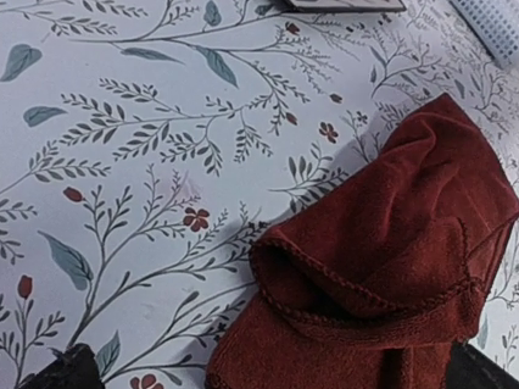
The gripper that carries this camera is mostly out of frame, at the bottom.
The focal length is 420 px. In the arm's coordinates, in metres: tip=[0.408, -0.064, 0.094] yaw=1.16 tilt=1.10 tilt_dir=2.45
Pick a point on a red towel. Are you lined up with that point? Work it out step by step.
Red towel: pixel (377, 277)
Where the gripper would land, going straight down: (172, 382)
Offset right in the picture ≈ 0.092 m
Offset up in the picture ≈ 0.054 m
Picture right, in the arm's axes = (cos(yaw), sin(yaw)) = (cos(1.16), sin(1.16)) = (0.399, 0.917)
Picture up, in the arm's axes = (-sin(yaw), cos(yaw)) = (-0.917, 0.399)
Move = offset right × picture right + offset up × picture up = 0.092 × (0.399, 0.917) + 0.054 × (-0.917, 0.399) = (-0.013, 0.106) m
New position = tip + move = (0.408, -0.064) + (-0.013, 0.106) = (0.395, 0.042) m
Distance to move = √((-0.013)² + 0.106²) = 0.107 m
Lined up (within 0.02 m)? 0.107 ≥ 0.02, so no
